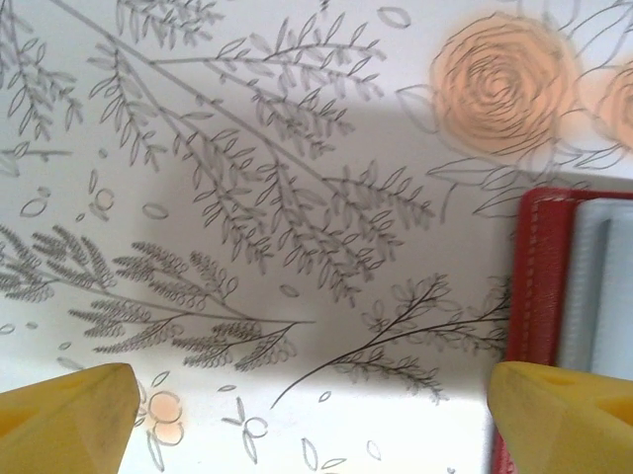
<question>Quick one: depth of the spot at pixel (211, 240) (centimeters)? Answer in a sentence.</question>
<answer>The distance between the lens and the spot at pixel (211, 240) is 11.6 cm.</answer>
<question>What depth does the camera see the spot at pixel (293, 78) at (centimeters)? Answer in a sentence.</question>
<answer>Relative to the camera, the spot at pixel (293, 78) sits at a depth of 11.2 cm.</answer>
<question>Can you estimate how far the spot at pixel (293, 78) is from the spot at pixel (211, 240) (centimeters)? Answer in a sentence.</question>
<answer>The actual distance between the spot at pixel (211, 240) and the spot at pixel (293, 78) is close to 5.4 cm.</answer>
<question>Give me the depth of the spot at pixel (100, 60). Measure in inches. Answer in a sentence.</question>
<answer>Measured from the camera, the spot at pixel (100, 60) is 4.6 in away.</answer>
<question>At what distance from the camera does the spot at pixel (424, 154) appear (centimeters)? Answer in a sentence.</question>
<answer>In this image, the depth of the spot at pixel (424, 154) is roughly 11.0 cm.</answer>
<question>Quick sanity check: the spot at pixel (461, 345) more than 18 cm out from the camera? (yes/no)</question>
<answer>No</answer>
